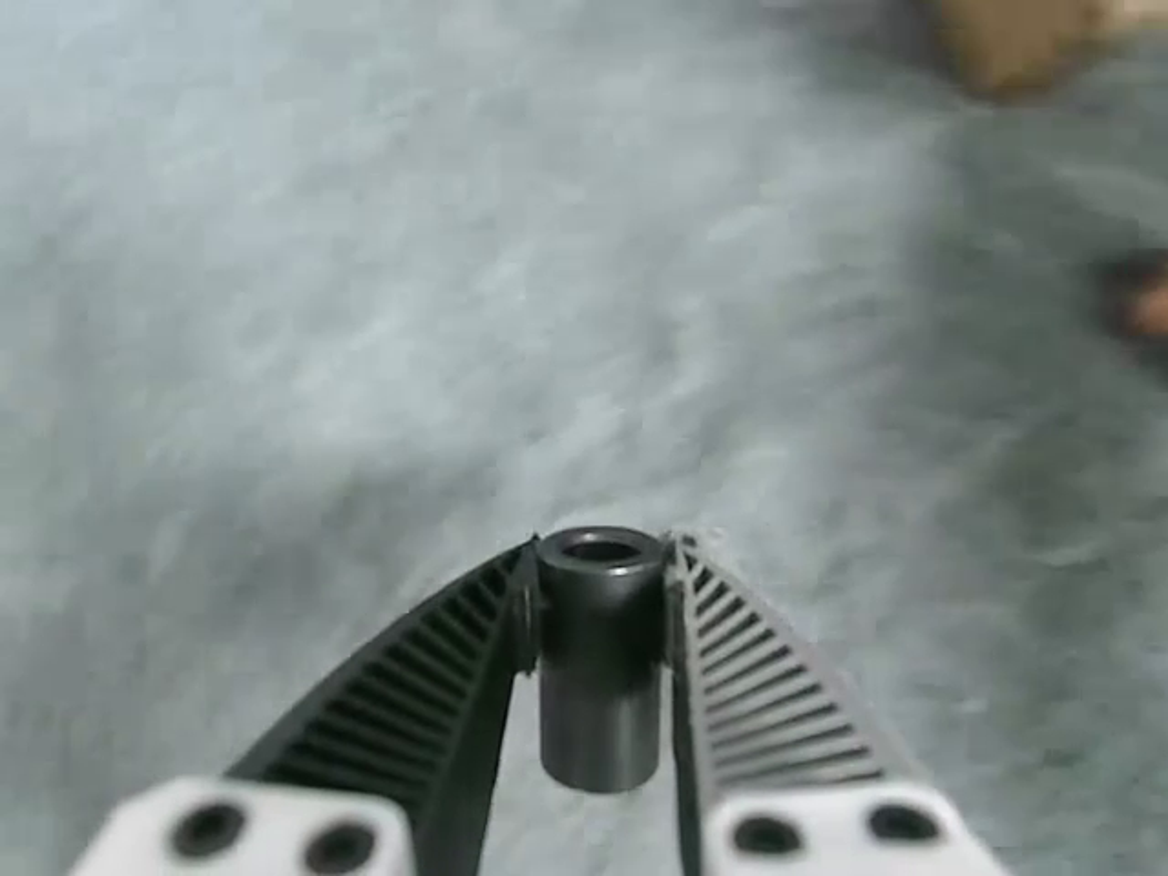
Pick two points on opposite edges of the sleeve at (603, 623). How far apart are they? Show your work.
True size ≈ 4.2 cm
Edge pixels: (603, 528), (603, 792)
Size in the image = 792 - 528 = 264 px
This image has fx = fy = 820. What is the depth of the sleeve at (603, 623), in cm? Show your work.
Distance = focal length · true size / size in the image = 820 · 4.2 / 264 = 13.0 cm
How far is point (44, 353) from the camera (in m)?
0.251
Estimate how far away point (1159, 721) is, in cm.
20.0
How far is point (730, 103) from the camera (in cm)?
20.3
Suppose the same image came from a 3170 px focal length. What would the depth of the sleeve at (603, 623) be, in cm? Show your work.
Distance = focal length · true size / size in the image = 3170 · 4.2 / 264 = 50.4 cm
